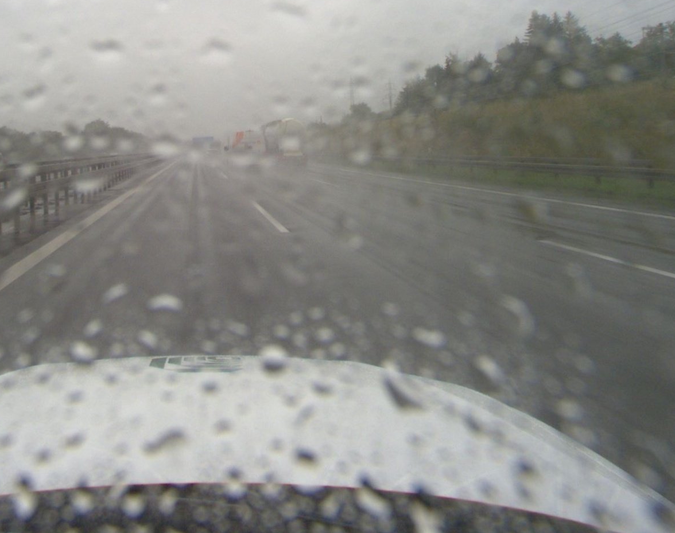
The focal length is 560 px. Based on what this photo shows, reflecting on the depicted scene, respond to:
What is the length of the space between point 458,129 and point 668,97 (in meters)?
14.4

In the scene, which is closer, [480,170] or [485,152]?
[480,170]

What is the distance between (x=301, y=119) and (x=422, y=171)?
53.7ft

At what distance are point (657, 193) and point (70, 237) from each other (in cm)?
1506

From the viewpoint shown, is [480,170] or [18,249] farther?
[480,170]

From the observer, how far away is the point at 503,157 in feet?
81.5

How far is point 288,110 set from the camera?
4377 centimetres

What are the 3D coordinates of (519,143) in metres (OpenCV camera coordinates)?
(8.94, -6.44, 31.49)

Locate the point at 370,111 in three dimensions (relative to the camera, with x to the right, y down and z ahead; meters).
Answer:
(2.35, -11.50, 42.69)

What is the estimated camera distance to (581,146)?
25771mm

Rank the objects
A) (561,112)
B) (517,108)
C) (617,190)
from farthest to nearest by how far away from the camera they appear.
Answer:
(517,108)
(561,112)
(617,190)

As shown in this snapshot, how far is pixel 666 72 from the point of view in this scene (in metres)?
27.1

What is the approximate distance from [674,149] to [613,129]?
4252 millimetres

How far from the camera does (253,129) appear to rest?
30750 millimetres

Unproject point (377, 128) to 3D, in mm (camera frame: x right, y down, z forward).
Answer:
(2812, -10252, 42976)

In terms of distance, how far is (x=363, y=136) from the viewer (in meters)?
43.2

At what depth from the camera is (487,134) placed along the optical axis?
120 feet

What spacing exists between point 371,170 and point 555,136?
15.7 metres

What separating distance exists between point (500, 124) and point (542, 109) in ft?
18.8

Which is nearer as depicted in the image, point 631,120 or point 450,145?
point 631,120

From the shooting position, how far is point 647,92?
93.0 feet

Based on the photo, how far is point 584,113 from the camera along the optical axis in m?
30.9

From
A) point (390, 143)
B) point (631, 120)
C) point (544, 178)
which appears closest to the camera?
point (544, 178)
